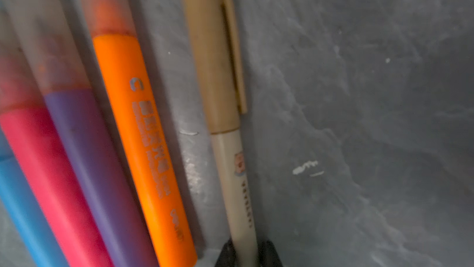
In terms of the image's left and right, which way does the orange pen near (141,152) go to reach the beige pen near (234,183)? right
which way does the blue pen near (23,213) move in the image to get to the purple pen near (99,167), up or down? up
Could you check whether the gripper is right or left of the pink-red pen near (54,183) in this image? right
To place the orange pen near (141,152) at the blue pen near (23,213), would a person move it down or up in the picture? down
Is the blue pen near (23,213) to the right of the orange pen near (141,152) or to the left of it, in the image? left
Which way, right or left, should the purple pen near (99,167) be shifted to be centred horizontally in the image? right
